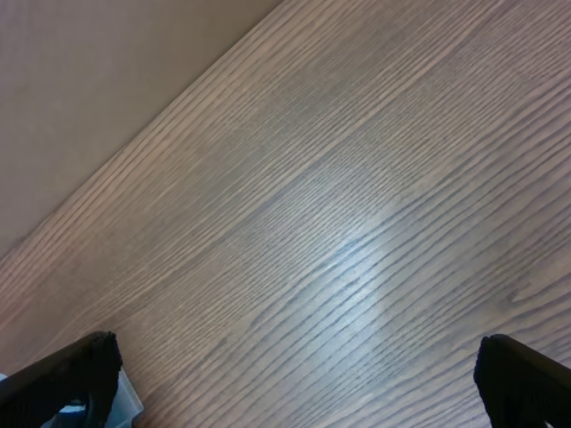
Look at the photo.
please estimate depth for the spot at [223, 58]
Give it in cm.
44.1 centimetres
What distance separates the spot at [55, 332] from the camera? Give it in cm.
47.1 centimetres
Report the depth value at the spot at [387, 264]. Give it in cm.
36.2 centimetres
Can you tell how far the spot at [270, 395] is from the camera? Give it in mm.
382 millimetres
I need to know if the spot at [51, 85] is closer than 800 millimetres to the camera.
Yep
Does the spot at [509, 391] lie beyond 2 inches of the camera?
Yep
